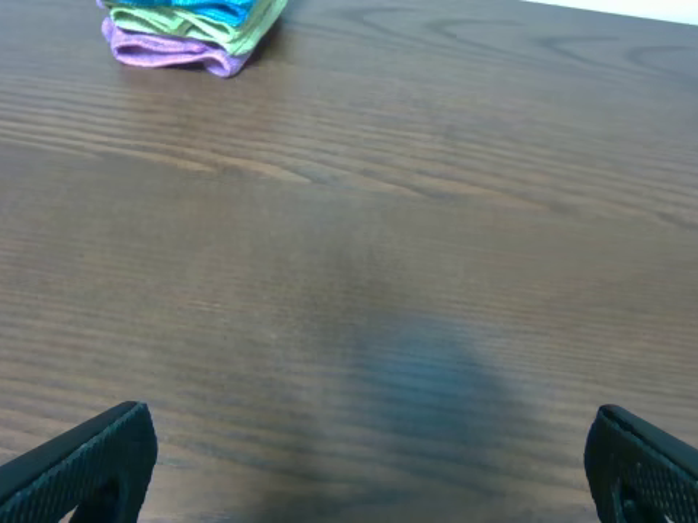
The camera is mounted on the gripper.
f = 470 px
> Which has the larger depth value, the spot at x=131, y=352 or the spot at x=362, y=269?
spot at x=362, y=269
> Quick check: how far is the spot at x=229, y=64 from the spot at x=687, y=169? (Unit: centimetres) No need to be exact. Just the number.
36
> So how far away from us is the spot at x=687, y=169 in this picture? (Unit: centimetres) No need to be exact. Just the number.
35
> Figure out the depth difference between the spot at x=633, y=53 and the closer spot at x=229, y=64
(Unit: centimetres) No need to be exact. Just the number.
10
> Please estimate how far the spot at x=633, y=53 lies from the spot at x=131, y=352. (Unit: centimetres) No need to be exact. Just the number.
53
> The spot at x=682, y=220 — depth? (Unit: centimetres) No need to be exact. Just the number.
32
